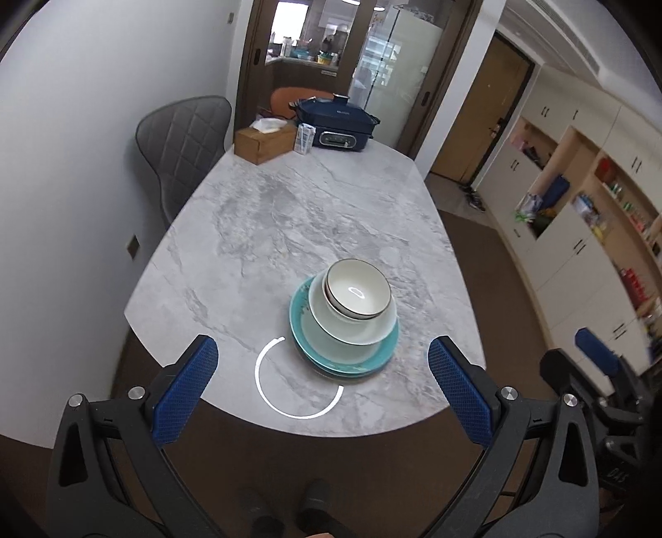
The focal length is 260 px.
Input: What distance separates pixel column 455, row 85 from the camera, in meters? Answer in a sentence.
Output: It's roughly 1.46 m from the lens.
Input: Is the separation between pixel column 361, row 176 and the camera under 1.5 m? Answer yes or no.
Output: Yes.
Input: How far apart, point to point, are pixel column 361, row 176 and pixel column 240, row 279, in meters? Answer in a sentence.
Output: My estimate is 0.60 m.
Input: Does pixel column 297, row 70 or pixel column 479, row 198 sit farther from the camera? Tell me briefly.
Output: Pixel column 479, row 198.
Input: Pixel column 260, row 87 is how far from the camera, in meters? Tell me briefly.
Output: Somewhere near 1.62 m.
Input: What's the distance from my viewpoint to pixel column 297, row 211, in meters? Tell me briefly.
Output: Around 0.68 m.
